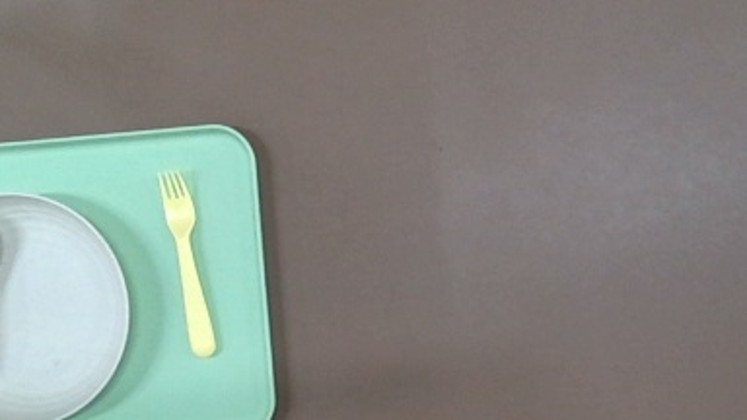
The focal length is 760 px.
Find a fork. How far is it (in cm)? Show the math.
Position in the image: (176, 199)
Endpoints: (172, 171), (207, 356)
Size in pixels = √((207 - 172)² + (356 - 171)²) = 188 px
Actual size ≈ 16.0 cm
Distance from the camera = focal length · actual size / size in pixels = 760 · 16.0 / 188 = 64.7 cm
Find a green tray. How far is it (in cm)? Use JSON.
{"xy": [168, 395], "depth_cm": 64.4}
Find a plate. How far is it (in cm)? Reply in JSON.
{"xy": [51, 317], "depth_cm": 64.6}
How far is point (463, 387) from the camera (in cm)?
63.1
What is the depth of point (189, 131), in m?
0.631
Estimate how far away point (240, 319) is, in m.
0.637
